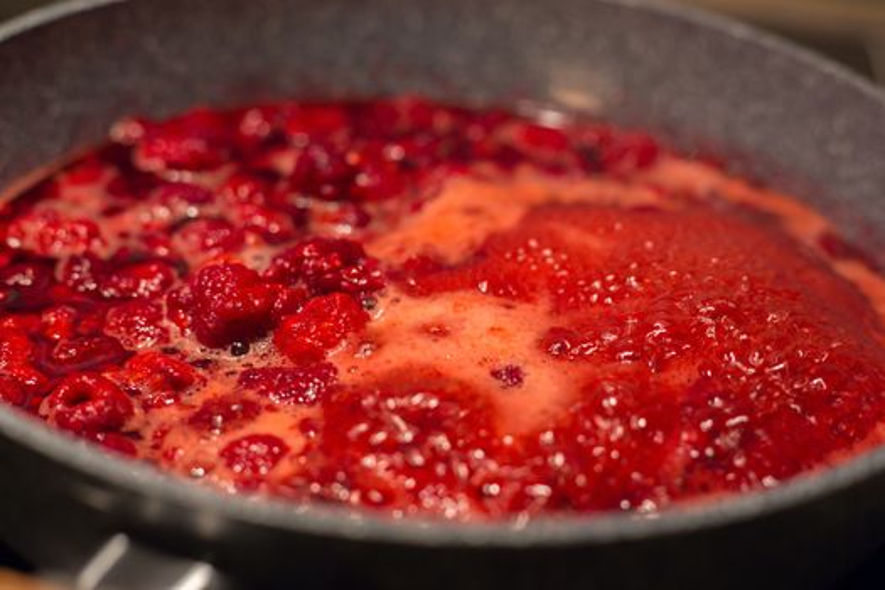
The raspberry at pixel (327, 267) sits 34.5 centimeters from the camera.
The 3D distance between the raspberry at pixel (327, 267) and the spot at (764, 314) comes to 8.8 centimeters.
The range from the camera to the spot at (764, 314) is 32.6 centimeters.
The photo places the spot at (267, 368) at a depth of 32.2 centimeters.
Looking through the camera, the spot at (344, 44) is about 42.9 centimeters away.
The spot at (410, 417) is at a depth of 29.9 centimeters.
